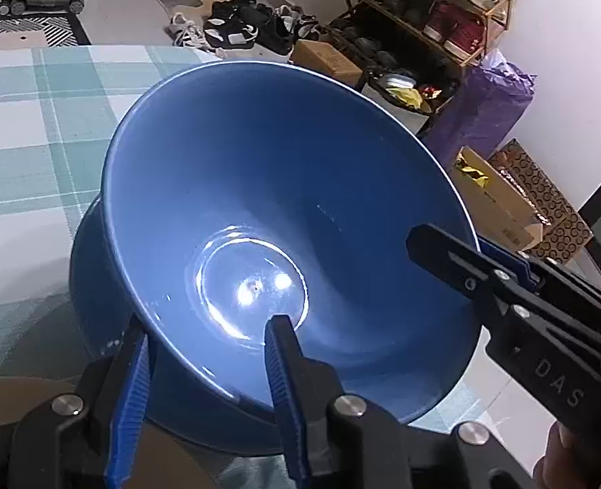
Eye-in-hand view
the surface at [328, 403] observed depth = 83 mm
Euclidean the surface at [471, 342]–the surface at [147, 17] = 1846 mm
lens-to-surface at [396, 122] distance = 207 mm
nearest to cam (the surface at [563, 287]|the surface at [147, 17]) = The surface at [563, 287]
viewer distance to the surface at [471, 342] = 159 mm
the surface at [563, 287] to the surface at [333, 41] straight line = 1826 mm
